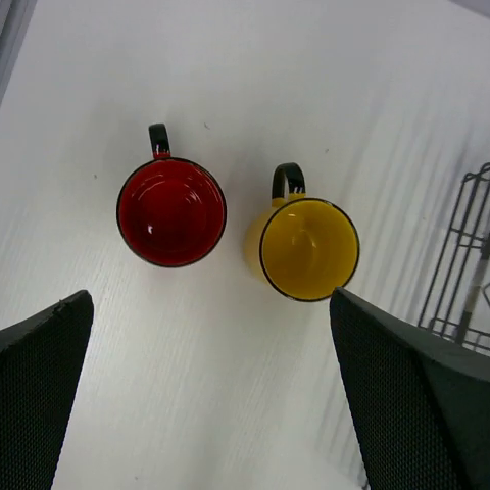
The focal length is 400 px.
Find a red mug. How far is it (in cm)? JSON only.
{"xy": [170, 214], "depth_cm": 39.4}
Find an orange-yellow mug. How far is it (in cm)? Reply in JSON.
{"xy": [302, 245], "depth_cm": 41.6}
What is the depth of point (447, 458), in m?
0.074
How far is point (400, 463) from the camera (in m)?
0.092
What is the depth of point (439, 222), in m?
0.438
